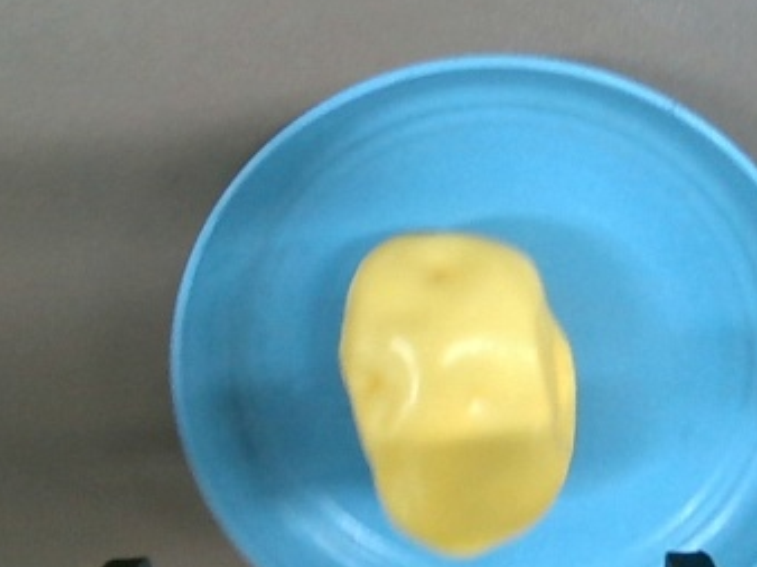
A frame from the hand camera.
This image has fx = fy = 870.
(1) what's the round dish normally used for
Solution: It's normally used for holding or serving food.
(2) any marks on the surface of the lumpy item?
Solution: It has a few small dimples and some shiny highlights on a smooth surface.
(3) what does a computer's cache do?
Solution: It keeps frequently used data in fast storage so it can be fetched more quickly.
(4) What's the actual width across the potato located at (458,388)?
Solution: approx. 67 mm
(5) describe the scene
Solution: A round blue dish sits on a plain grey-brown surface, with a smooth, lumpy yellow object that looks like a potato in it. The dish runs off the right and bottom of the frame, and small dark tips show at the bottom edge.
